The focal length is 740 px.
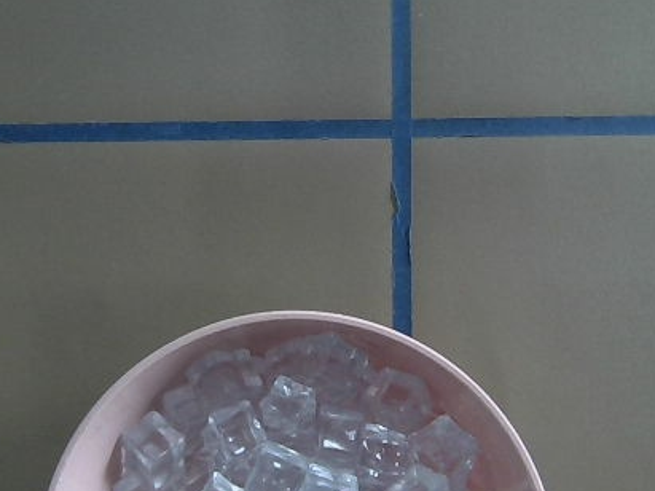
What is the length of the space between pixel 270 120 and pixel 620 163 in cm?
18.5

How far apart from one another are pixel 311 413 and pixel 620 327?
171mm

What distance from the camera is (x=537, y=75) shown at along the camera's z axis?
1.286ft

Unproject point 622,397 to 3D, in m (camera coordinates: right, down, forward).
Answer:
(0.152, 0.079, 0.376)

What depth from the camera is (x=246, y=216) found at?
15.37 inches

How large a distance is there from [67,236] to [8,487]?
13.5cm

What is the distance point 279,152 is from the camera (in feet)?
1.289

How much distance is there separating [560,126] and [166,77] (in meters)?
0.210

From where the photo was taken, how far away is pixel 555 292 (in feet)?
1.252

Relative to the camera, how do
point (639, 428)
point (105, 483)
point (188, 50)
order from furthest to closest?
1. point (188, 50)
2. point (639, 428)
3. point (105, 483)

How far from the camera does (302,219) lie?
1.277 ft

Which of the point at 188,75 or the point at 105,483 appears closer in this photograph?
the point at 105,483

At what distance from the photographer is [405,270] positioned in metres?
0.385

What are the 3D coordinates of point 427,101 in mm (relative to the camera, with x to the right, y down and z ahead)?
(53, -76, 393)

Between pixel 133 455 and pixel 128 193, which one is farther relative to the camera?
pixel 128 193

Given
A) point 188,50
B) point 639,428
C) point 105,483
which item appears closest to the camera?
point 105,483

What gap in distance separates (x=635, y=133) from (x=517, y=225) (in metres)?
0.078

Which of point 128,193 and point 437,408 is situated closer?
point 437,408

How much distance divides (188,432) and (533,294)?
187 mm

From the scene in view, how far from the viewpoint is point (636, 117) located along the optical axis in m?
0.388

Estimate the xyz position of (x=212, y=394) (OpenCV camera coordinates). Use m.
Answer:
(-0.051, 0.066, 0.326)

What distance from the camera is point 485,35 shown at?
39.5 cm

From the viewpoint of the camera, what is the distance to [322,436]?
32.4cm
